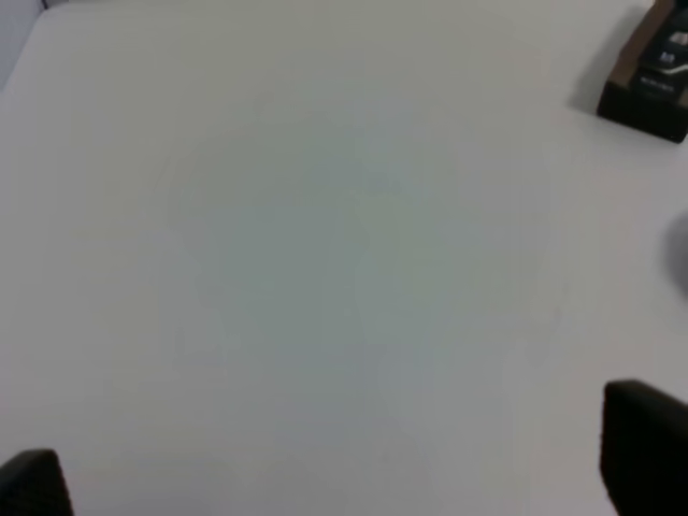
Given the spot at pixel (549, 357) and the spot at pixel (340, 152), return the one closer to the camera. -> the spot at pixel (549, 357)
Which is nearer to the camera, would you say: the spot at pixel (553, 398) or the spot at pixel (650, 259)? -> the spot at pixel (553, 398)
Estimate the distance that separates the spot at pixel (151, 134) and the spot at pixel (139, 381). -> roughly 21.7 cm
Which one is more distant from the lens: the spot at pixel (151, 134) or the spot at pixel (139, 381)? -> the spot at pixel (151, 134)
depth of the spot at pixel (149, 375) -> roughly 37.3 cm
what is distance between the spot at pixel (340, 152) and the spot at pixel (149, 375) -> roughly 21.1 cm
